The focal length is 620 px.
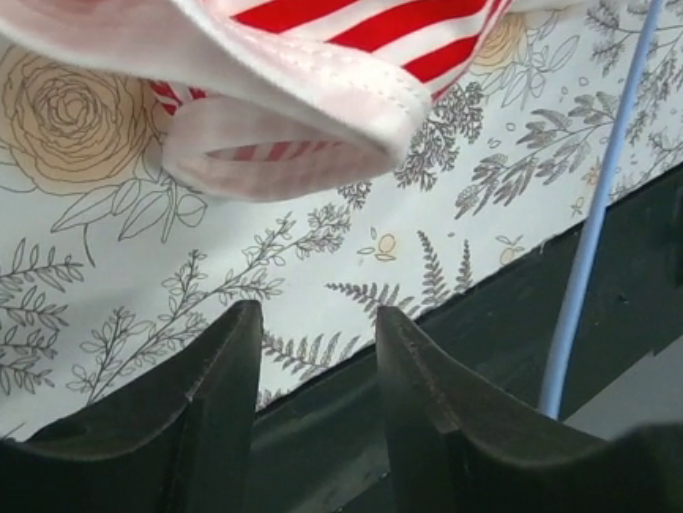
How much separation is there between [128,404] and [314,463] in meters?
0.17

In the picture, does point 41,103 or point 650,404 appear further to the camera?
point 650,404

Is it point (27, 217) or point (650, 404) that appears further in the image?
point (650, 404)

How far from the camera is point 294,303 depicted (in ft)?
0.68

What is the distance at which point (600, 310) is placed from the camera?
340mm

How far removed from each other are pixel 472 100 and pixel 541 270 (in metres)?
0.10

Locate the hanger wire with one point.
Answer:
(601, 205)

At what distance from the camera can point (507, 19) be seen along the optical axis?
224 millimetres

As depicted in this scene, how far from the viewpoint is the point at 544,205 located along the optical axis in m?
0.28

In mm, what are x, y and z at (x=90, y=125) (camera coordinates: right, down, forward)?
(-62, -32, 150)

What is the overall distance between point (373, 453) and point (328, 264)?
0.312 ft

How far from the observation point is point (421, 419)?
0.08m

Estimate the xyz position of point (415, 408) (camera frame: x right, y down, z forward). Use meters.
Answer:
(0.010, 0.021, 0.088)

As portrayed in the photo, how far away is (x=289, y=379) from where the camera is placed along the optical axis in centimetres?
21.8

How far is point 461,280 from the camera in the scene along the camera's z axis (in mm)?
258

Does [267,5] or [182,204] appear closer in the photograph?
[267,5]

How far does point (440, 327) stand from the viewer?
0.854ft

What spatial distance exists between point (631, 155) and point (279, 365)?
0.21 meters
